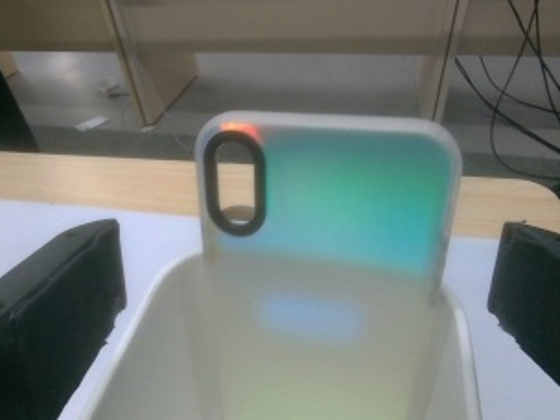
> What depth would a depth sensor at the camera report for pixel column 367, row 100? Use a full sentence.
Judging by eye, pixel column 367, row 100 is 184.6 centimeters from the camera.
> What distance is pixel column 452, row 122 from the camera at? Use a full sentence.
Relative to the camera, pixel column 452, row 122 sits at a depth of 166.3 centimeters.
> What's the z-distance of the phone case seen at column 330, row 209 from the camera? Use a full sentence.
The z-distance from the camera to the phone case seen at column 330, row 209 is 11.8 centimeters.
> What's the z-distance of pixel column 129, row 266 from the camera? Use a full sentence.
The distance from the camera to pixel column 129, row 266 is 26.8 centimeters.
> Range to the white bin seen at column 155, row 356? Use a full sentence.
Relative to the camera, the white bin seen at column 155, row 356 sits at a depth of 13.1 centimeters.
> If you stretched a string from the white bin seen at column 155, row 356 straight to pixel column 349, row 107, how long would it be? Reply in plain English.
Straight-line distance, the white bin seen at column 155, row 356 to pixel column 349, row 107: 178.6 centimeters.
